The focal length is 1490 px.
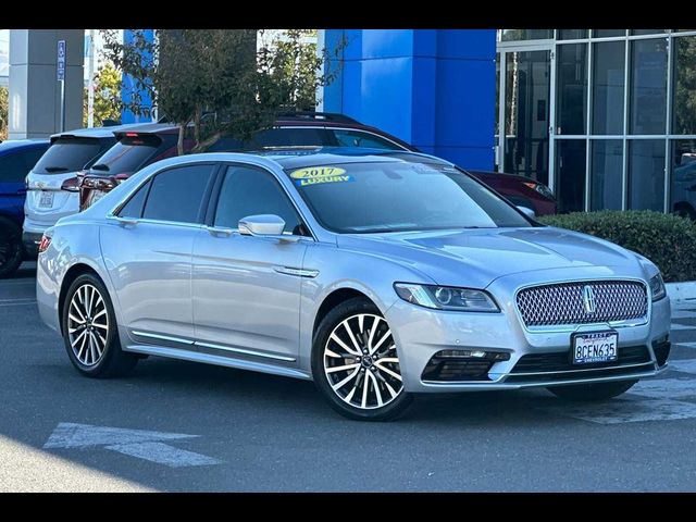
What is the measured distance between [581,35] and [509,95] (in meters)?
2.02

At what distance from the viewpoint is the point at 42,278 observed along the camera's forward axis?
11070mm

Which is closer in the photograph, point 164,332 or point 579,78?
point 164,332

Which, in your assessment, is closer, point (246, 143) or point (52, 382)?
point (52, 382)

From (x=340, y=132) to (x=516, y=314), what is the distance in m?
8.82

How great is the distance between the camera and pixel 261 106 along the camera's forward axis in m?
16.3

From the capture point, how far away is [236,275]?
9289 mm

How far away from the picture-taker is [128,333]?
33.3 ft

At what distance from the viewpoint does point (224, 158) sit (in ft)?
32.7

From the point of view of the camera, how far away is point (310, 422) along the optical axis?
8.64m

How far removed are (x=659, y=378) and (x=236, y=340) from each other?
297 centimetres

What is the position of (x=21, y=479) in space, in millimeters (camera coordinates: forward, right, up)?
(7082, -1550, -1034)

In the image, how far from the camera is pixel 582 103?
2584cm

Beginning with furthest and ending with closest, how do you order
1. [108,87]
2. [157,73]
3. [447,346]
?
[108,87] → [157,73] → [447,346]

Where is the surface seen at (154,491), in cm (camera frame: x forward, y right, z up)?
(682, -88, -105)

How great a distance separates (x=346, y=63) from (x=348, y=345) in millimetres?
14151

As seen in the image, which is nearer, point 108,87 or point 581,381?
point 581,381

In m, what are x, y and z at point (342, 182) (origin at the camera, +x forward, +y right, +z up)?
(9.49, -0.04, 0.50)

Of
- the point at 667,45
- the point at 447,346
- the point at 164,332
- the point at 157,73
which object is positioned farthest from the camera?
the point at 667,45

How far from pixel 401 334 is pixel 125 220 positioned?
2.91 meters

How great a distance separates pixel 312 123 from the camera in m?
16.7

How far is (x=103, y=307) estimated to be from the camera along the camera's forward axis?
10414 mm

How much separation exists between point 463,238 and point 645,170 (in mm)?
16212
